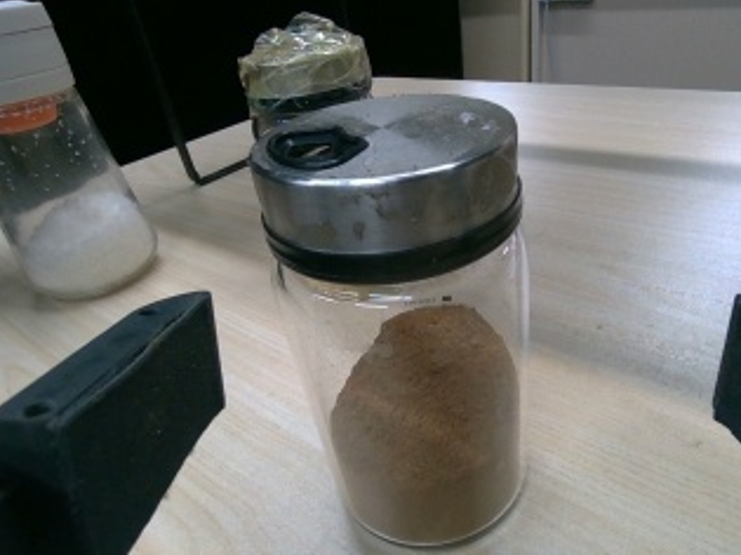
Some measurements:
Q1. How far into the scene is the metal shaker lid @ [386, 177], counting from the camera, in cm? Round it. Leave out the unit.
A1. 8

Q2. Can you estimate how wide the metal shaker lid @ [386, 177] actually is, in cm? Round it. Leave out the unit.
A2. 5

